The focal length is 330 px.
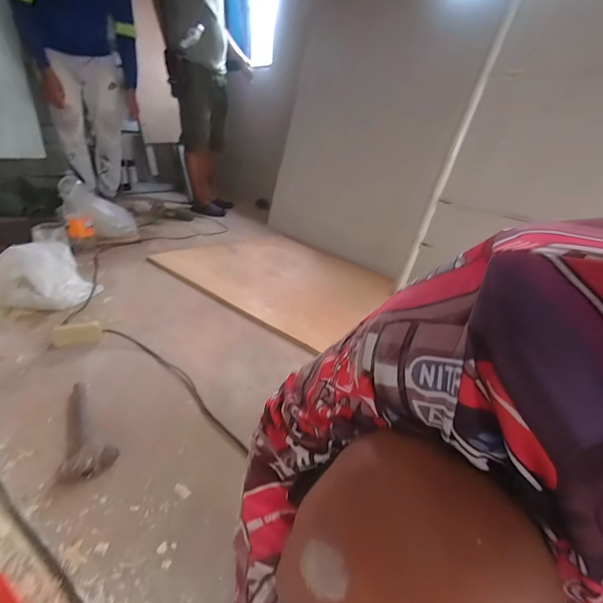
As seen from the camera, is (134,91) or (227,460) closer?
(227,460)

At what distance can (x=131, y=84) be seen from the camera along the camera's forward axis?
1941mm

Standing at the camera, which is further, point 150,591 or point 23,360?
point 23,360

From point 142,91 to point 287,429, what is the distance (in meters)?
2.395

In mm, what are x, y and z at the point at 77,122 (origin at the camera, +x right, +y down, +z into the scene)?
(-1195, -955, 1755)

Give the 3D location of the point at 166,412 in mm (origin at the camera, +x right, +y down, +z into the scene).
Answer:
(-310, 256, 757)

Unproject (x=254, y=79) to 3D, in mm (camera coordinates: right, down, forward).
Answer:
(-305, -1445, 2138)

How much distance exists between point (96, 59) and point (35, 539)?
218.6 centimetres

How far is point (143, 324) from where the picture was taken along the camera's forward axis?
1015mm

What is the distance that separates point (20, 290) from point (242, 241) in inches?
39.11

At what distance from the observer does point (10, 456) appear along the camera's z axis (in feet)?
2.068

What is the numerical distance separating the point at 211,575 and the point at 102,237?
1523 mm

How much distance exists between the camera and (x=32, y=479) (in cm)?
59.6

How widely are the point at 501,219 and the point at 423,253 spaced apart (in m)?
0.293

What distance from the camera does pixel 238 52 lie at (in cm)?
210.3

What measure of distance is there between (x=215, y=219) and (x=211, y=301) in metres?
1.092

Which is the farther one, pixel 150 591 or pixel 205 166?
pixel 205 166

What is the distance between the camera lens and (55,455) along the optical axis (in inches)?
25.41

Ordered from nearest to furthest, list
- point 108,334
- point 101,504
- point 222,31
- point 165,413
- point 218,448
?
point 101,504 → point 218,448 → point 165,413 → point 108,334 → point 222,31

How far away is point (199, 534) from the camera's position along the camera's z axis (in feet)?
1.790

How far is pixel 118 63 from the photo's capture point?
72.17 inches

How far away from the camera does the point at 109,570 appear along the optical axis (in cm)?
49.0

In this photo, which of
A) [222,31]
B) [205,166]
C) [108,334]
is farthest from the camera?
[205,166]
